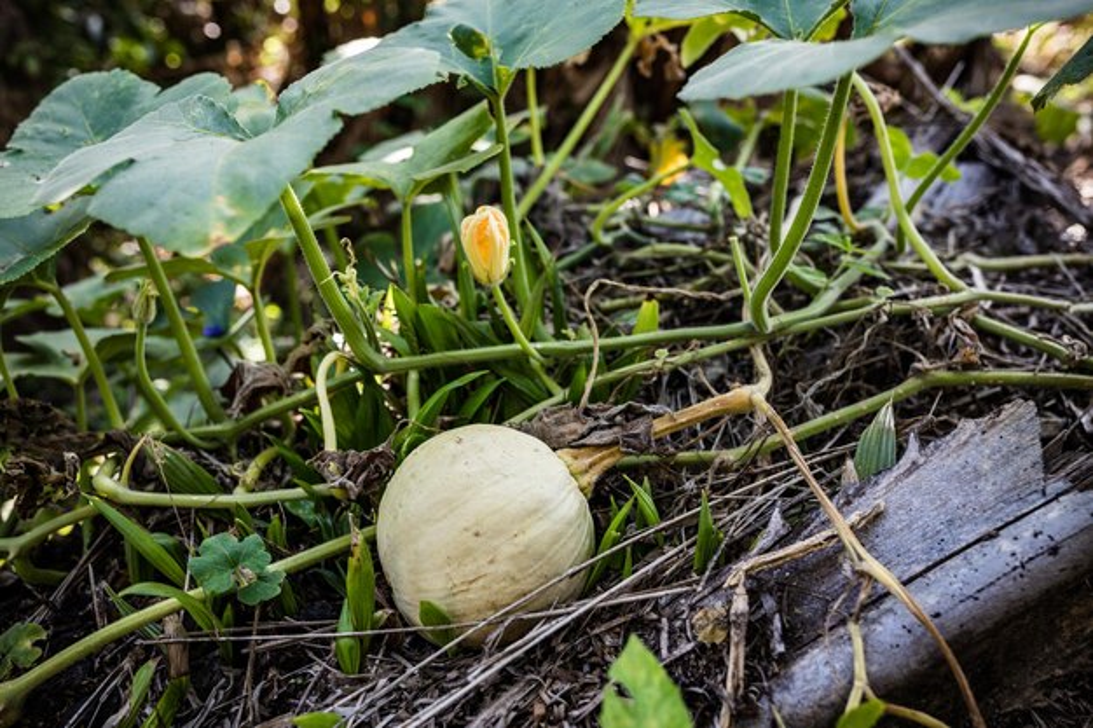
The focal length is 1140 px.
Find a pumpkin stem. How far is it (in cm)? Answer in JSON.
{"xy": [662, 426], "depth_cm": 94.7}
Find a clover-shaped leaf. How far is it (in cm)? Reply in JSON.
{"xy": [236, 568], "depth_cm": 89.6}
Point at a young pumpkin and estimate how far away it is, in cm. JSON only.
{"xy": [498, 517], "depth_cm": 86.0}
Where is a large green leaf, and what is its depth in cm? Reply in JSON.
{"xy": [224, 156], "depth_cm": 77.9}
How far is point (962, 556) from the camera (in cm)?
82.2
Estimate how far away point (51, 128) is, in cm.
105.2
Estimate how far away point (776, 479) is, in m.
0.949
